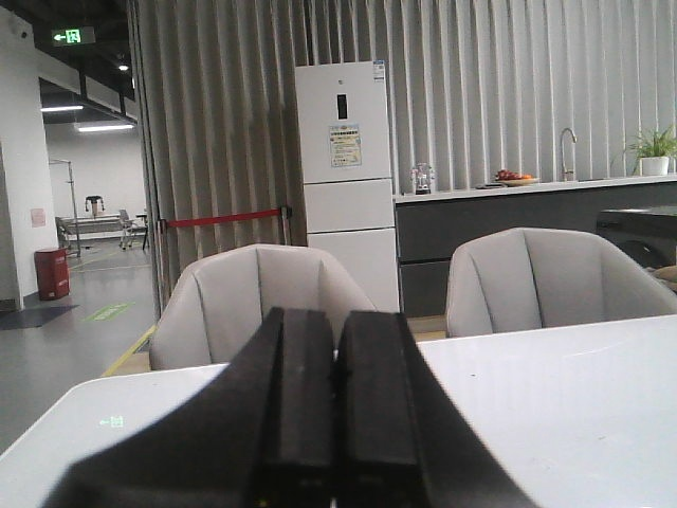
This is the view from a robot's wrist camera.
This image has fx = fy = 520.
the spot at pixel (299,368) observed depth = 9.4 cm
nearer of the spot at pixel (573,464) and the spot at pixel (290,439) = The spot at pixel (290,439)
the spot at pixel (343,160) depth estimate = 327.6 cm
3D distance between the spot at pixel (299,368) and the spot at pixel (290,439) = 1.8 cm
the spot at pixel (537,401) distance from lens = 65.8 cm
